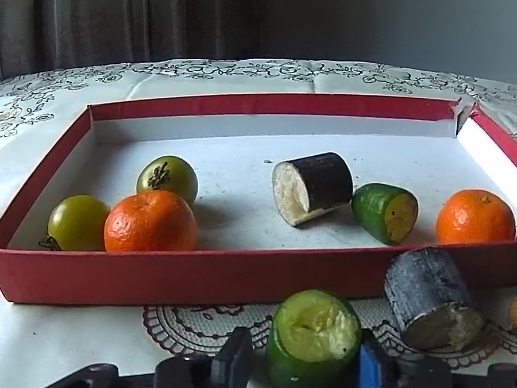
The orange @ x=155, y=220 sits 0.179 m from the camera.
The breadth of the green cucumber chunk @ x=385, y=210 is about 0.036 m.
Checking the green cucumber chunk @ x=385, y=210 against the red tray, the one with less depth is the green cucumber chunk.
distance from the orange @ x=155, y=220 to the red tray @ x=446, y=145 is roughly 0.252 m
